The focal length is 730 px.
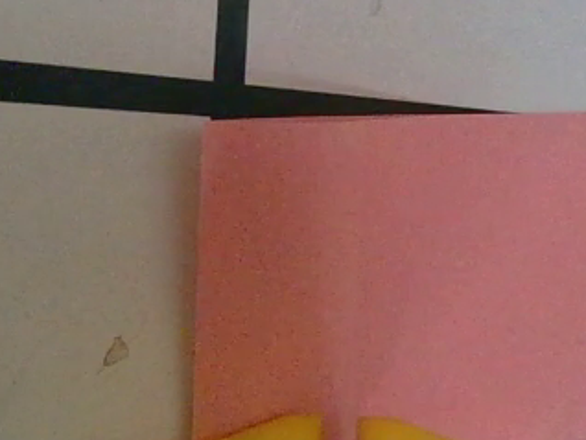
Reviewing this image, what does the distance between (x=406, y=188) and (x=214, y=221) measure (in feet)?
0.09

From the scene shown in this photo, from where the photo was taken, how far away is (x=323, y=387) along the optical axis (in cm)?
9.5

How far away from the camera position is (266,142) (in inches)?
3.36

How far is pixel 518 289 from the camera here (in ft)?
0.37

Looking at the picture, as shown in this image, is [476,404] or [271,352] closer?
[271,352]

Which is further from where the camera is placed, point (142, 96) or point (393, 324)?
point (393, 324)

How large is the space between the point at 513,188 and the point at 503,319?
2.0 centimetres

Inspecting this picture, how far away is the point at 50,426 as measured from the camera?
0.254 feet

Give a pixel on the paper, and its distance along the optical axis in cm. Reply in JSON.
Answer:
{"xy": [448, 256], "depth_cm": 10.4}

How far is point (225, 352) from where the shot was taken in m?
0.09

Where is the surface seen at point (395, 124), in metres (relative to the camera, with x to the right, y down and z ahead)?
(0.014, -0.013, 0.096)

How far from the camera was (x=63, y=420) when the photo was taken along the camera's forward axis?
0.256ft

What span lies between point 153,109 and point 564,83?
2.71 inches

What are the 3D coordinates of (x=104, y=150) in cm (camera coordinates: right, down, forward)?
(-2.0, -0.7, 7.6)

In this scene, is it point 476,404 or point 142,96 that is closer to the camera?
point 142,96

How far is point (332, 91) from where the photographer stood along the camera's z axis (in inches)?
3.56

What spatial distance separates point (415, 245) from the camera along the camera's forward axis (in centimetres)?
10.0
